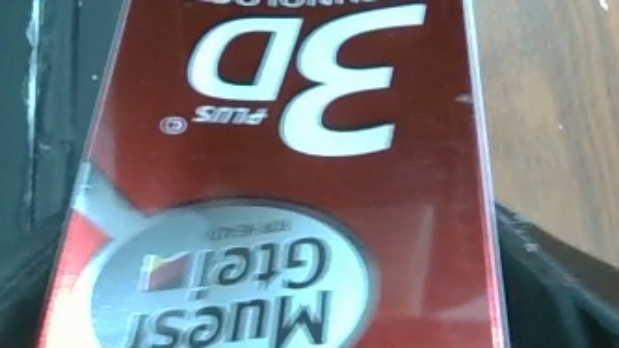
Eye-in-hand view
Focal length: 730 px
Would you say the red carton at pixel (279, 265) is less than 10cm from the gripper's fingertips? yes
